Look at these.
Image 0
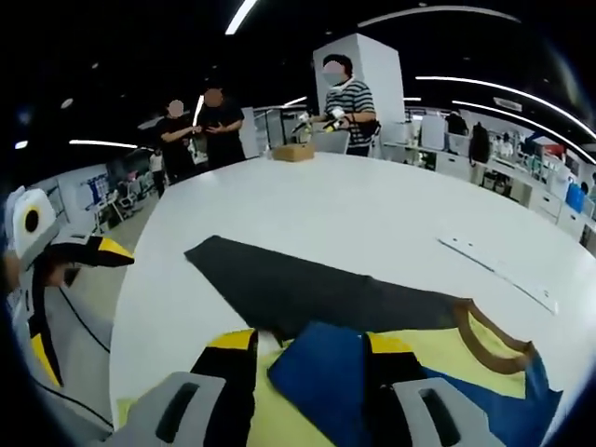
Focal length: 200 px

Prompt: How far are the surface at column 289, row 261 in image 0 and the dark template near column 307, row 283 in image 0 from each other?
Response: Looks like 2.4 inches.

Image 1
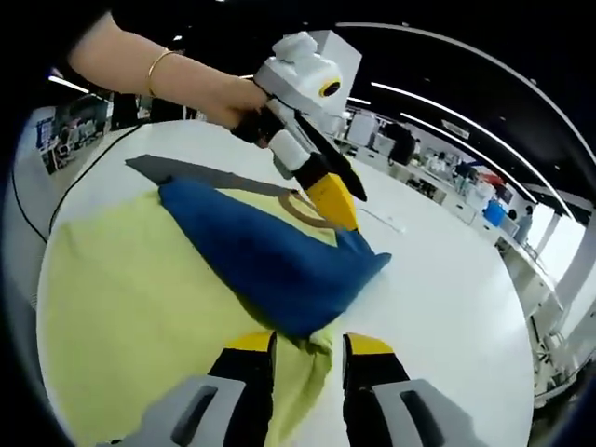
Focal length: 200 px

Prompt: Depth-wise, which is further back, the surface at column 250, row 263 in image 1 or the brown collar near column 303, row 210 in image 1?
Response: Probably the brown collar near column 303, row 210 in image 1.

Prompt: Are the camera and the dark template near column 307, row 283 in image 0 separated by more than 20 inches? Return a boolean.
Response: false

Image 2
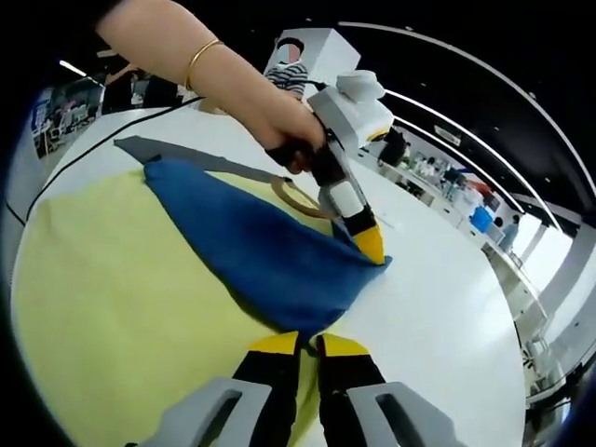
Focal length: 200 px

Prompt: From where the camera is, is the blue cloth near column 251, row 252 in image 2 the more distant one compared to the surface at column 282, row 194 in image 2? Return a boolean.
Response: false

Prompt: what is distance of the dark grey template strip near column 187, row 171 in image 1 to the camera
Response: Roughly 13.5 inches from the viewpoint.

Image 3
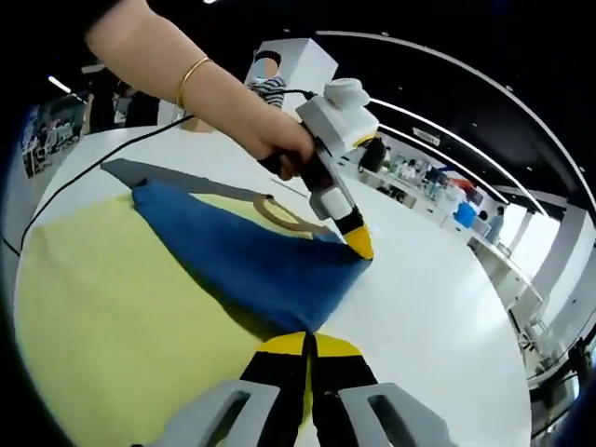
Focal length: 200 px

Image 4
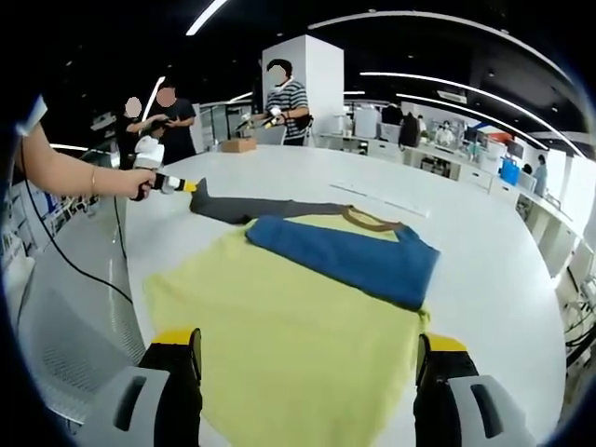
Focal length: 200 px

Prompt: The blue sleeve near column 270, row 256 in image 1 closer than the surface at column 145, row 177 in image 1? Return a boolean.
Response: true

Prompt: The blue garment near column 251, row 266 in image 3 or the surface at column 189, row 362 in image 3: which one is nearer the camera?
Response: It's the surface at column 189, row 362 in image 3.

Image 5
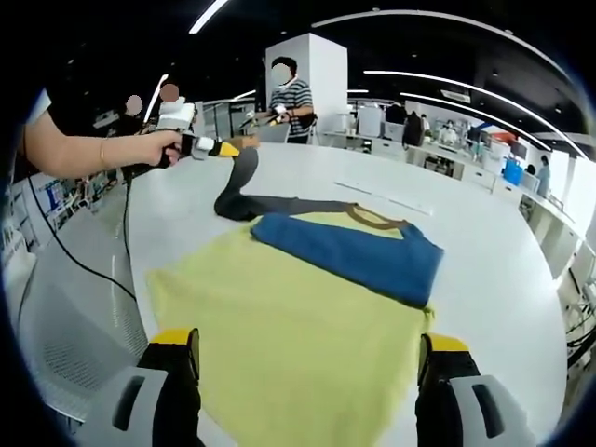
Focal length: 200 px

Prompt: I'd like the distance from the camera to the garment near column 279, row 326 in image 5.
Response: 8.0 inches.

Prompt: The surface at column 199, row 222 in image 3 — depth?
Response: It's roughly 8.1 inches from the lens.

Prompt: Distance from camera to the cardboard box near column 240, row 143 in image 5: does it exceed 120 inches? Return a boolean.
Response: false

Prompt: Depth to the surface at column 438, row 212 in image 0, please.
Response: 15.5 inches or so.

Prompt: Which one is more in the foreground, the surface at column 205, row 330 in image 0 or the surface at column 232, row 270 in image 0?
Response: Going with the surface at column 205, row 330 in image 0.

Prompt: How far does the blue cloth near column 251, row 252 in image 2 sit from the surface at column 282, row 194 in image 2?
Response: About 5.3 inches apart.

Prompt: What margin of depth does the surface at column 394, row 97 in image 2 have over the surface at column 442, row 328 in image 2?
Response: Depth difference is 158.2 inches.

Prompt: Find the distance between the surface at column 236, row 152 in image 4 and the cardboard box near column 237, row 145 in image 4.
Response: That's roughly 2.1 inches.

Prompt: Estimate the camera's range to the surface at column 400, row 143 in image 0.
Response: 82.4 inches or so.

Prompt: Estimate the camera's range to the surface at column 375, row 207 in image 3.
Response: The surface at column 375, row 207 in image 3 sits about 22.6 inches away.

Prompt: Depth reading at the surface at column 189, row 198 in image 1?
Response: 9.4 inches or so.

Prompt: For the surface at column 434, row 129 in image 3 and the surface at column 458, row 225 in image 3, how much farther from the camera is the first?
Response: 96.0 inches more distance.

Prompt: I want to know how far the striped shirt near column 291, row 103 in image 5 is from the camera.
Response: The depth is 55.2 inches.

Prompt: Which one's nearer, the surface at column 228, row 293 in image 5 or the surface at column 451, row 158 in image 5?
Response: Pretty sure it's the surface at column 228, row 293 in image 5.

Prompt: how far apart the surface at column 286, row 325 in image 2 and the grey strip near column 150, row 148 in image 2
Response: It comes to 16.9 inches.

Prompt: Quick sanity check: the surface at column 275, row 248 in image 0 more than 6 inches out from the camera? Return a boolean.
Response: true

